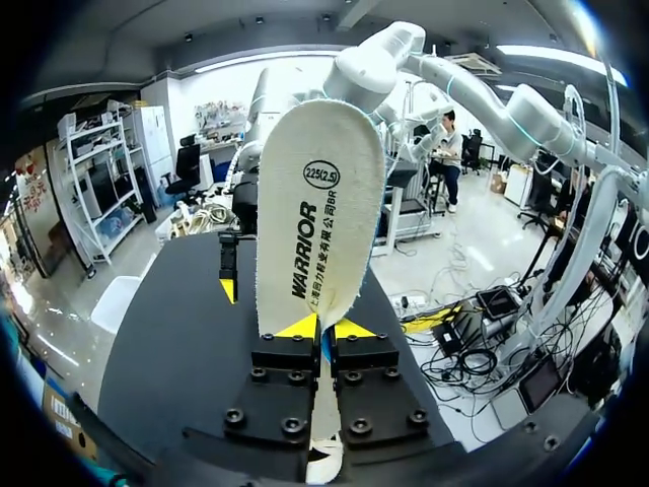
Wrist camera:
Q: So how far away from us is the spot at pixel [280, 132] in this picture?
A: 9.3 cm
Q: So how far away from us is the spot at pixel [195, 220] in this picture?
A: 116.1 cm
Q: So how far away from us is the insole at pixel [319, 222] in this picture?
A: 10.0 cm
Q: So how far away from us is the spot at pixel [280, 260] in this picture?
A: 11.5 cm
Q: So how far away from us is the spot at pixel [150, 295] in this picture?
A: 43.7 cm
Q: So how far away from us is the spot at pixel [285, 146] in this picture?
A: 9.5 cm
